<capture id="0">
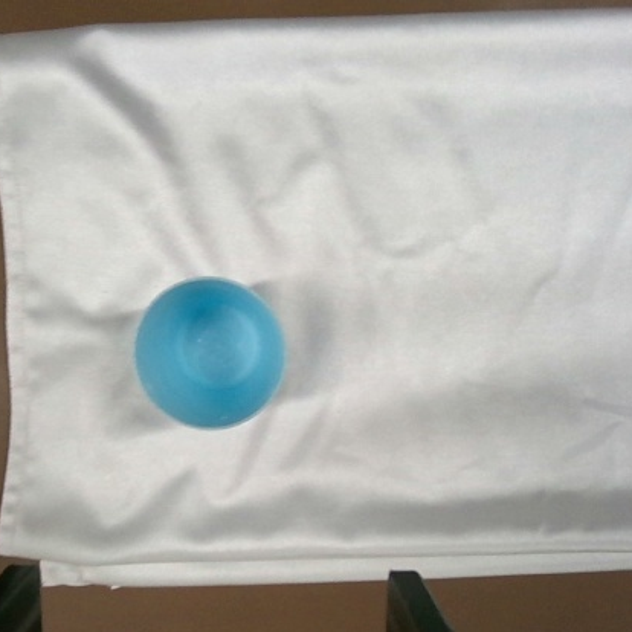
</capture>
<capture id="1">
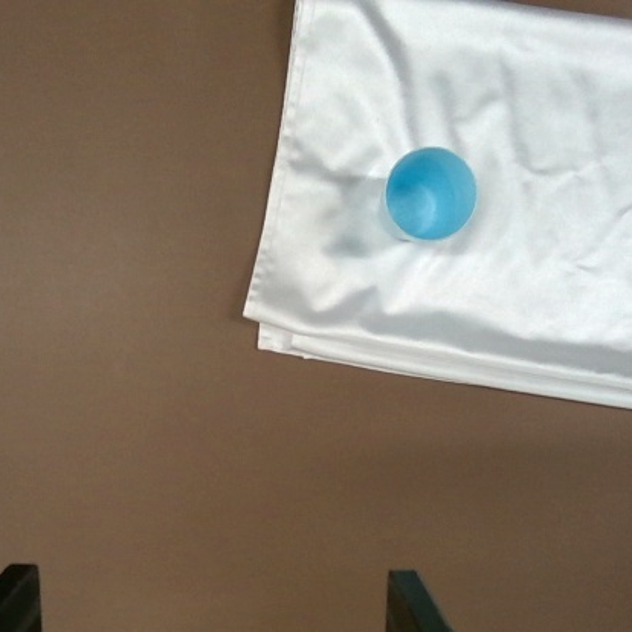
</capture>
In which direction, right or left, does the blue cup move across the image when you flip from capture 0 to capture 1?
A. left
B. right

B. right

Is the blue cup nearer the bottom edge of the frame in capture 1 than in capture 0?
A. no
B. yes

A. no

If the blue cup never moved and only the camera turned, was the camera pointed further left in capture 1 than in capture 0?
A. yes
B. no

A. yes

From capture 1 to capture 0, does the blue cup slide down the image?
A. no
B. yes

B. yes

